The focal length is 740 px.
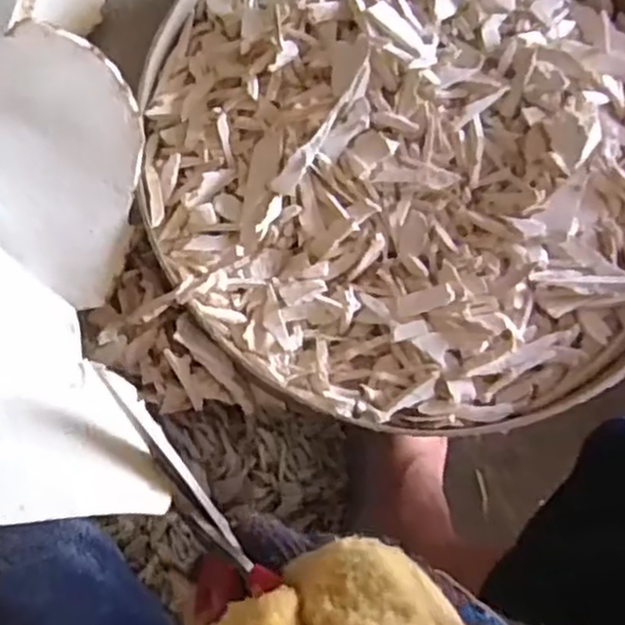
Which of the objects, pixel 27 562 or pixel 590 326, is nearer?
pixel 590 326

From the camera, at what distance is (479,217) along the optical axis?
39.6 cm

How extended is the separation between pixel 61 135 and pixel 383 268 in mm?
180

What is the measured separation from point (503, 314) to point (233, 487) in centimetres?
39.8

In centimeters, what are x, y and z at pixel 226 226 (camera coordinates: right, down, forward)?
(-4.7, -4.7, 39.4)

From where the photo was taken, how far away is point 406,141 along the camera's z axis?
39.5cm

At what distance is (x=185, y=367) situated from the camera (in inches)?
14.59

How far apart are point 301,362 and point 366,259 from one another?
6.4cm

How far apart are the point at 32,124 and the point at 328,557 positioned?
0.243m

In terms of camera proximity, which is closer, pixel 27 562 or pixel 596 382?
pixel 596 382

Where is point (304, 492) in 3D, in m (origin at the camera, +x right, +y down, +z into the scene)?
(-0.010, 0.176, 0.747)

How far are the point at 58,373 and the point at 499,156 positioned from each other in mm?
255

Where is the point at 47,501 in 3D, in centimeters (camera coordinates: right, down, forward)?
(-9.2, 6.5, 25.2)

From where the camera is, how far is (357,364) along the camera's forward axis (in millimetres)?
401

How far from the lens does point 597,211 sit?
1.331ft

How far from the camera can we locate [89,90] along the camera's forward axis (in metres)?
0.350

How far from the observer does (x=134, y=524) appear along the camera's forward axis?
2.332 feet

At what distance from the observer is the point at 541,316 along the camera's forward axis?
0.405 meters

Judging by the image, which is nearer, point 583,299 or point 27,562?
point 583,299

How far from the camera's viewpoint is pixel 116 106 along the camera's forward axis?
35.5 centimetres
